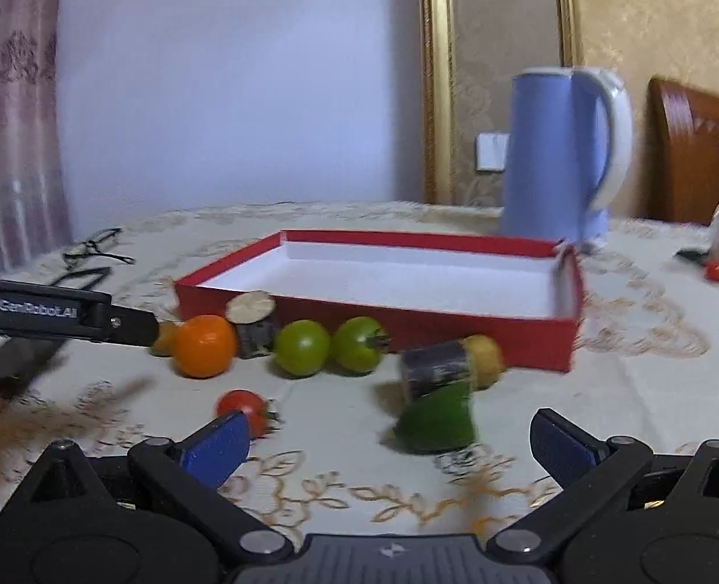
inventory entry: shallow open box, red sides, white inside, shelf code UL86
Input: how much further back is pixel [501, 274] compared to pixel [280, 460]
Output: 21.5 centimetres, approximately.
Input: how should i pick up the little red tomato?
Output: gently, with a light grip so it doesn't squash
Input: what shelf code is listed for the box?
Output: the shelf code listed for the box is UL86.
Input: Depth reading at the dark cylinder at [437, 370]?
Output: Roughly 20.9 centimetres from the viewpoint.
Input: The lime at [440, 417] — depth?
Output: I'd say 18.3 centimetres.
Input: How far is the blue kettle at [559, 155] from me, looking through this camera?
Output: 46.4 centimetres from the camera.
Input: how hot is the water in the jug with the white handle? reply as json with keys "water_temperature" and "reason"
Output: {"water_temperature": null, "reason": "can't tell from a photo, and the inside of the jug isn't visible"}
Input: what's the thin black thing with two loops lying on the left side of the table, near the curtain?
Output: it looks like a pair of glasses.
